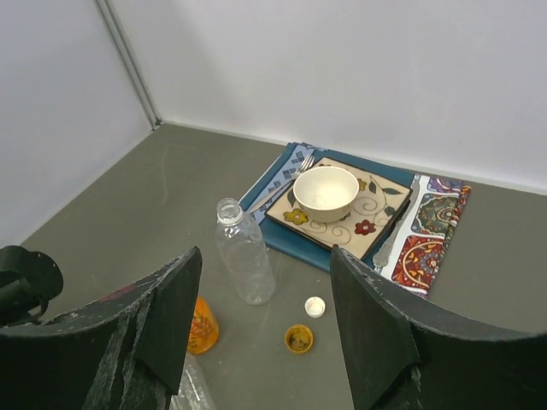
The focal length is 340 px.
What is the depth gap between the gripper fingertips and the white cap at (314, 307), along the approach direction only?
0.136 metres
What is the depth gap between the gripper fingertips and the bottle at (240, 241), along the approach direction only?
0.164 metres
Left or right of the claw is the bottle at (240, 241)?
Left
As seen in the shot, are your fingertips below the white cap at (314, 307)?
No
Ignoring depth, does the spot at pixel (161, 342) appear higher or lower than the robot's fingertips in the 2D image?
Lower
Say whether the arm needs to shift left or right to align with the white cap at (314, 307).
Right
